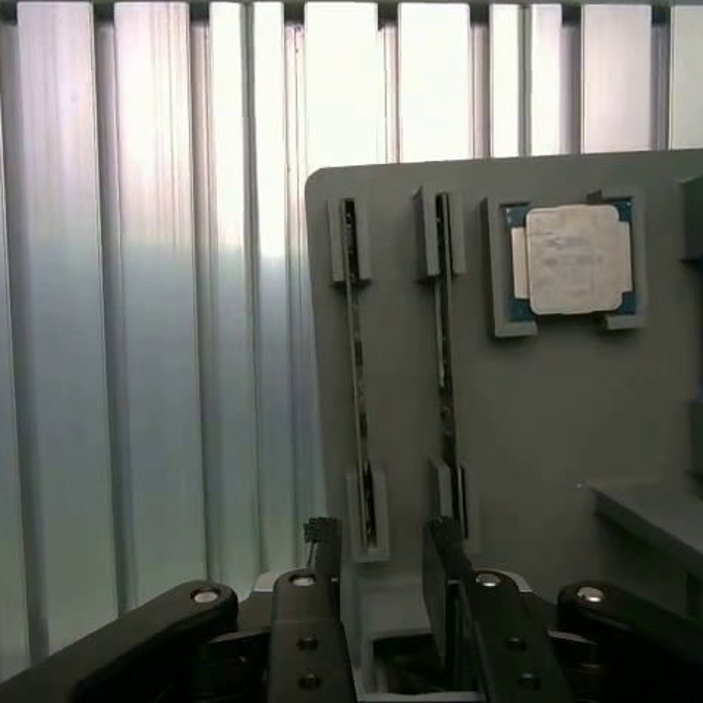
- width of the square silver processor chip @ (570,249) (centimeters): 4.8
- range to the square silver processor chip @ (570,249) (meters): 0.230
